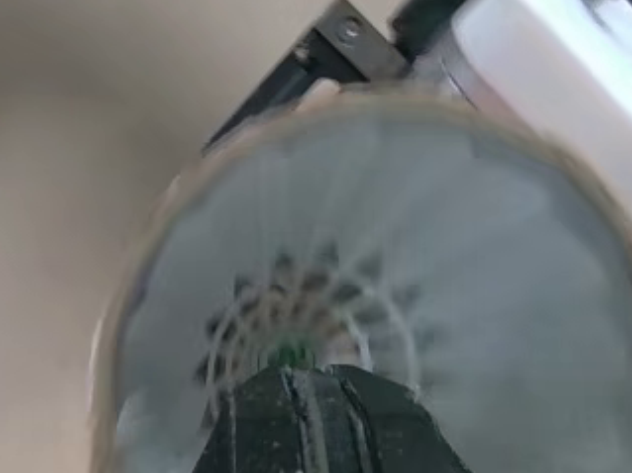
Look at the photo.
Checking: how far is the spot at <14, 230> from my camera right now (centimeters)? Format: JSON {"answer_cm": 21}
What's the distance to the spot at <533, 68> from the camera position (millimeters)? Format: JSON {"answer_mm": 128}
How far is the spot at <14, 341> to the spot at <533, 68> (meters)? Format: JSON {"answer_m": 0.14}
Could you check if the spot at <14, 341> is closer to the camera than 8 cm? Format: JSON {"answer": false}
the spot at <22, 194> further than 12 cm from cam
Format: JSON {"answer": true}
